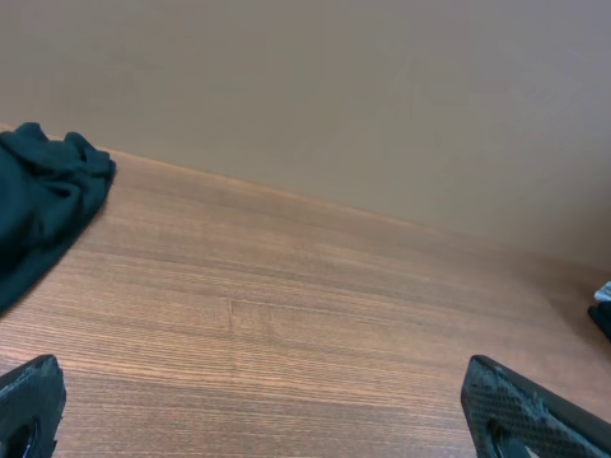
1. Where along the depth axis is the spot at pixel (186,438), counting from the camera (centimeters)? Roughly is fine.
I'd estimate 26 centimeters.
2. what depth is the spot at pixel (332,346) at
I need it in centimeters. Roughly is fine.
I'd estimate 38 centimeters.
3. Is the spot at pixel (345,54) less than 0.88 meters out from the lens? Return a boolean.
True
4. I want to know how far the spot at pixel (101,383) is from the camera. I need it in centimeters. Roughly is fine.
That's 26 centimeters.
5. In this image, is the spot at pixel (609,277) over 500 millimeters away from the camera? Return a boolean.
True
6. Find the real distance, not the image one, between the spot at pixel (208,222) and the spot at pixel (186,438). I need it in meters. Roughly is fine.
The distance is about 0.28 meters.
